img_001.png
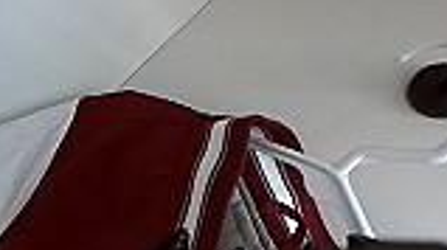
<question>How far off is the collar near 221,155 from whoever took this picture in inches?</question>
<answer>about 7.0 inches</answer>
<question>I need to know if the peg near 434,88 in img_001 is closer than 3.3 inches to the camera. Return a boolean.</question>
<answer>false</answer>
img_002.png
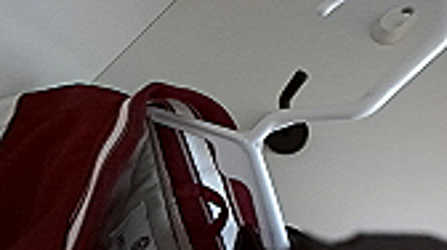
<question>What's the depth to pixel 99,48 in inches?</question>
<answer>about 12.8 inches</answer>
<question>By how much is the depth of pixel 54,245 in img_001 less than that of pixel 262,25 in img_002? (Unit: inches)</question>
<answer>2.7 inches</answer>
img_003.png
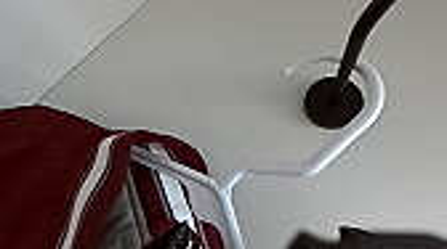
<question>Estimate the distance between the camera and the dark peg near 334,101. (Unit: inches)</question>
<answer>about 7.6 inches</answer>
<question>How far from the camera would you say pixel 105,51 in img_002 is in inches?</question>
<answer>about 13.1 inches</answer>
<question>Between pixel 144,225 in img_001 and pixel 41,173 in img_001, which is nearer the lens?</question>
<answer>pixel 144,225 in img_001</answer>
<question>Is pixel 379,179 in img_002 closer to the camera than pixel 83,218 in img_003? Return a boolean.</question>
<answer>false</answer>
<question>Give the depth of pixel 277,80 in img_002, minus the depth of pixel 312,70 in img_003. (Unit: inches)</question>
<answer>2.1 inches</answer>
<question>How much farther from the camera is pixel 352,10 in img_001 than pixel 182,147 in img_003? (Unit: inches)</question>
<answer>2.4 inches</answer>
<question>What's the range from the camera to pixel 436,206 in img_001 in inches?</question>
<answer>about 7.1 inches</answer>
